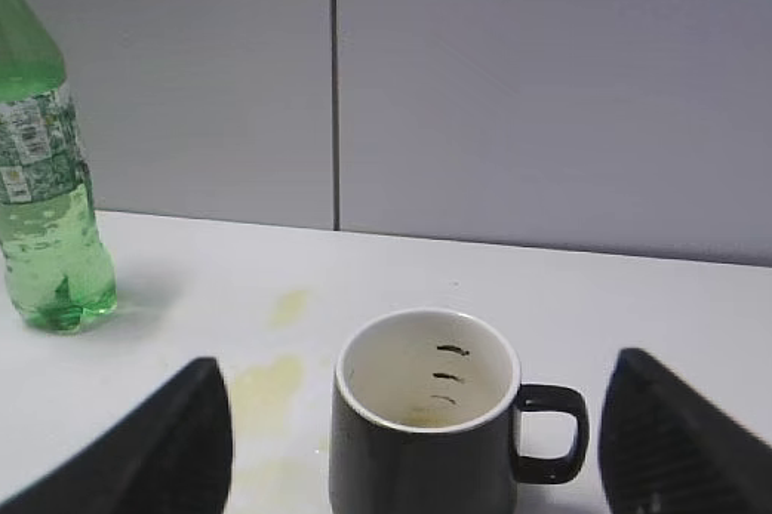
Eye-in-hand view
Please find the distance between the bottle and the gripper's fingertips. Answer in cm.

33.8

What's the forward offset of the mug handle from the fingertips along the tool axis? Answer in cm.

16.1

Could you work out how far sideways the hand needs to shift to line up with the mug handle? Answer in cm.

5.2 right

